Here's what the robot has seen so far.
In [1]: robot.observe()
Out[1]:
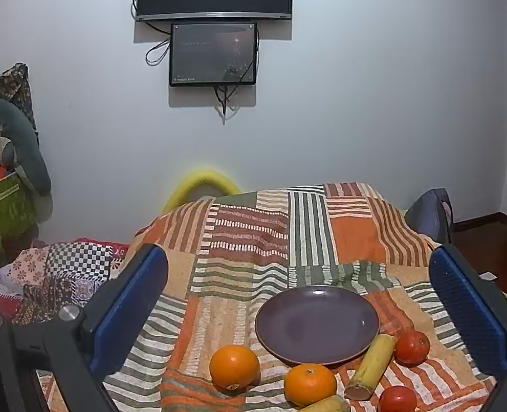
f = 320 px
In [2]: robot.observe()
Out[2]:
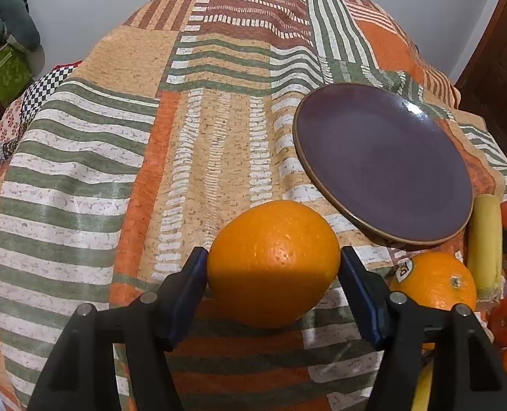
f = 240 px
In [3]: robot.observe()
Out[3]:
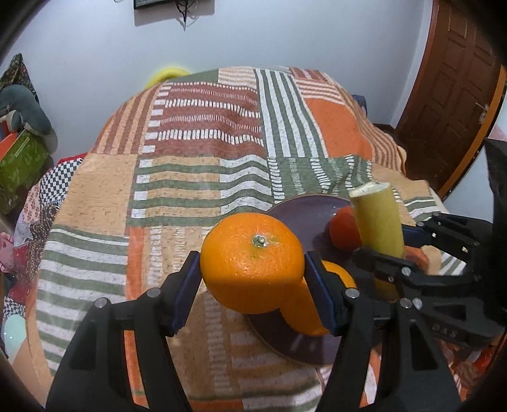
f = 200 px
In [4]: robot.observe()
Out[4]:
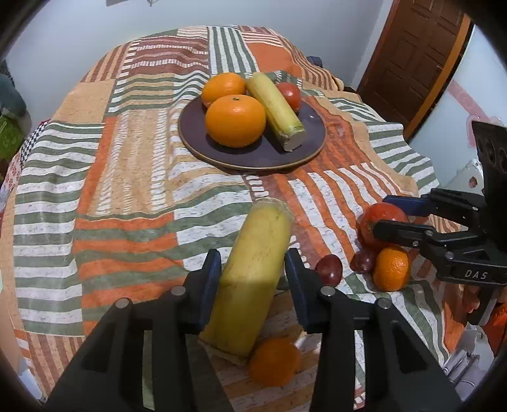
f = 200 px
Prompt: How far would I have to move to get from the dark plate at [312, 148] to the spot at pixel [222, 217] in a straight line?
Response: 0.134 m

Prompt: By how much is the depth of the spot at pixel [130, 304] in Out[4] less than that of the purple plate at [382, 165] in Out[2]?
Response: 0.121 m

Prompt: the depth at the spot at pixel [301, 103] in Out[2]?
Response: 0.202 m

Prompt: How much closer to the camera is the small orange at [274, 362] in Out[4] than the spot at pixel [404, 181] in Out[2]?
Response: 0.094 m

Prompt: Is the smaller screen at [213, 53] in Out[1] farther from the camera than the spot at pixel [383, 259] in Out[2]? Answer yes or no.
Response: yes

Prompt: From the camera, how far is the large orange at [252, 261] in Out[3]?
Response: 0.091 m

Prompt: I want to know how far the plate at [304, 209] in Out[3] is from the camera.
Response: 0.224 m

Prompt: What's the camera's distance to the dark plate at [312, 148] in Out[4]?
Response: 0.216 m

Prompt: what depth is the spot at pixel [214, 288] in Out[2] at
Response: 0.099 m

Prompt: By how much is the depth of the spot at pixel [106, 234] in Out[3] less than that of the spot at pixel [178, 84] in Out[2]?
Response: 0.037 m

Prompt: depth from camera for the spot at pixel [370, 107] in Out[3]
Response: 1.427 m

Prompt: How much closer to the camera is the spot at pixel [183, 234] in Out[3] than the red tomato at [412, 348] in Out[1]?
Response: 0.143 m

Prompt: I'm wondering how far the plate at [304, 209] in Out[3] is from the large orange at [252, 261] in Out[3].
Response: 0.147 m

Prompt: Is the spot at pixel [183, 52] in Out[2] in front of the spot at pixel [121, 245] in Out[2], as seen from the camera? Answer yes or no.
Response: no

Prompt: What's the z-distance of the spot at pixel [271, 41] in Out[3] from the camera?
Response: 0.828 m

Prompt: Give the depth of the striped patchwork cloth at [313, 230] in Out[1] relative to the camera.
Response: 0.751 m

